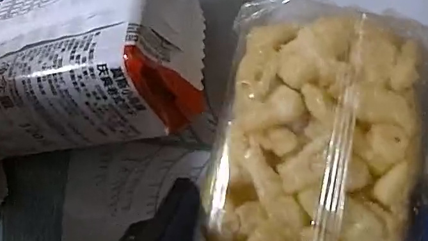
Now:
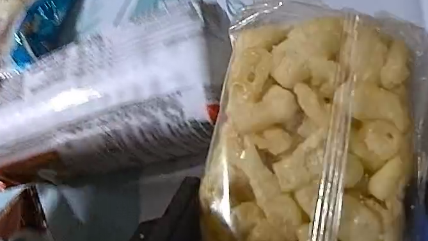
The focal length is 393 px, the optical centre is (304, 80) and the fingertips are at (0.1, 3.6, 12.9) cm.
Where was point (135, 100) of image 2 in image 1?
[47, 39]
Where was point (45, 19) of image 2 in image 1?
out of view
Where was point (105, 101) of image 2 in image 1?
[18, 42]
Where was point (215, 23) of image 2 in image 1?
out of view
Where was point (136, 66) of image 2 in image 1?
[64, 5]
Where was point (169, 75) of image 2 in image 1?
[95, 13]
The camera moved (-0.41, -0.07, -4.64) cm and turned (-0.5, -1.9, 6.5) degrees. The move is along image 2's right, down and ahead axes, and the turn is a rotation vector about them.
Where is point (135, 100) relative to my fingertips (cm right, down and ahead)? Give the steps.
Match in image 1: (47, 39)
Lens distortion: too large to triangulate
Depth ≈ 15.5 cm
Right of the camera ≈ -7.1 cm
Down from the camera ≈ 0.8 cm
Offset = (right, down, depth) - fingertips = (-7.1, 0.8, 15.5) - (0.1, 3.6, 12.9) = (-7.2, -2.8, 2.6) cm
Between the fingers? no
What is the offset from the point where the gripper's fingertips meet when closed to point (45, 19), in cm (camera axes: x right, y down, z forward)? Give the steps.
Match in image 1: out of view, so can't triangulate
Depth ≈ 21.5 cm
Right of the camera ≈ -17.0 cm
Down from the camera ≈ -4.0 cm
Offset = (right, down, depth) - fingertips = (-17.0, -4.0, 21.5) - (0.1, 3.6, 12.9) = (-17.1, -7.6, 8.6) cm
Between the fingers? no
